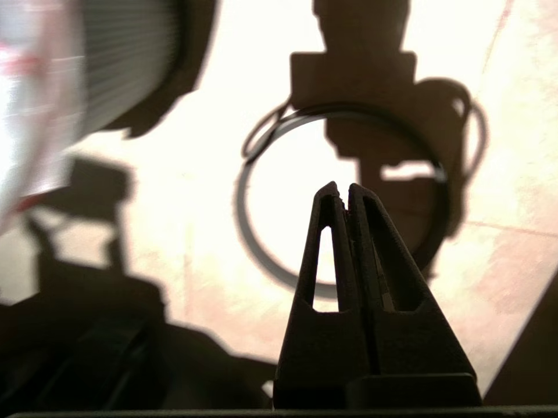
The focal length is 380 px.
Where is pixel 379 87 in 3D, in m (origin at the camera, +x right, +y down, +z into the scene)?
(0.105, -0.127, 0.382)

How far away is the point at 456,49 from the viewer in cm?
35.3

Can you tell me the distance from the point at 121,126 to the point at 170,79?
8.5 cm

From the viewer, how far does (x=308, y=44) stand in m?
0.374

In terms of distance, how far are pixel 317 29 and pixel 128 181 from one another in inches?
11.30

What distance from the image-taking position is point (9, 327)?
64.2cm

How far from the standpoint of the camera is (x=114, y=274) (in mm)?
556

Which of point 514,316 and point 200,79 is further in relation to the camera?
point 514,316

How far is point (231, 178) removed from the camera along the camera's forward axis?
458mm

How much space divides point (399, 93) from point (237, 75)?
17.1cm

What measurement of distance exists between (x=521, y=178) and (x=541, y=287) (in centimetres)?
17.0

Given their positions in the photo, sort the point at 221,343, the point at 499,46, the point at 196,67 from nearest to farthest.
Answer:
the point at 499,46, the point at 196,67, the point at 221,343

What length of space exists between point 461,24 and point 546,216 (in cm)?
24.9

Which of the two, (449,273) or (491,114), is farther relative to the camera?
(449,273)

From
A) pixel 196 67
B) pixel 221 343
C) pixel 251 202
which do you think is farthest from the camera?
pixel 221 343

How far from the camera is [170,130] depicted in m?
0.441

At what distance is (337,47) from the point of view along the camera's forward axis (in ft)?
1.218

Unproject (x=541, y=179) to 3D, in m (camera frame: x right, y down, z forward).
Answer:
(0.300, -0.034, 0.398)

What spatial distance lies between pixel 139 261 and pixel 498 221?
473 millimetres

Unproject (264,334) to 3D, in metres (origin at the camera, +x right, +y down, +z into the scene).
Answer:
(-0.020, 0.190, 0.570)

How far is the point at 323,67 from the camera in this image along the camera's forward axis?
0.382 m

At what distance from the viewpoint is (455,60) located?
1.174 ft
